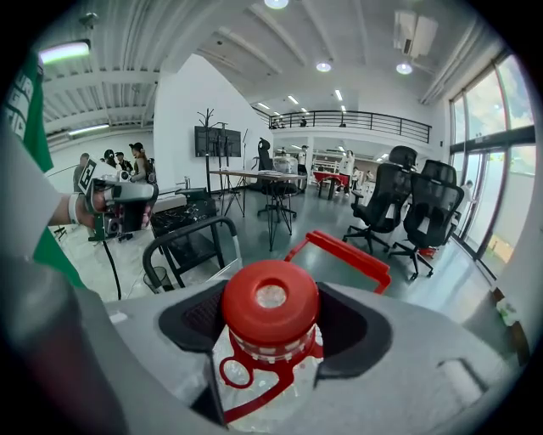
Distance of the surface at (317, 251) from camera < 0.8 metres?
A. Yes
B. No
B. No
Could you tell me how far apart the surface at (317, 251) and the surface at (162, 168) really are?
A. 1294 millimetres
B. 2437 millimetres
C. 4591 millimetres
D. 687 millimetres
B. 2437 millimetres
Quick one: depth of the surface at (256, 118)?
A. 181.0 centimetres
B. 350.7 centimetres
B. 350.7 centimetres
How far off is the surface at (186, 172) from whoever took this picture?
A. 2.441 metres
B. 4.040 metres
A. 2.441 metres
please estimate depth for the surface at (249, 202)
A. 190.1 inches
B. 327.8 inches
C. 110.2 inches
C. 110.2 inches
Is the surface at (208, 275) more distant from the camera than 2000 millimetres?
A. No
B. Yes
A. No
